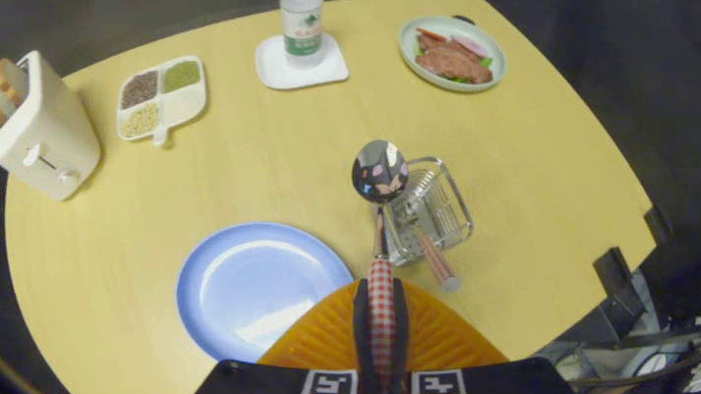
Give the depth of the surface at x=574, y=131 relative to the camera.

46.9 centimetres

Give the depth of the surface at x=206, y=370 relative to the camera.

30.4 centimetres

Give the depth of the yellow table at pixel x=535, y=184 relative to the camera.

42.2 centimetres

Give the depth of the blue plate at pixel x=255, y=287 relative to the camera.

34.4 centimetres

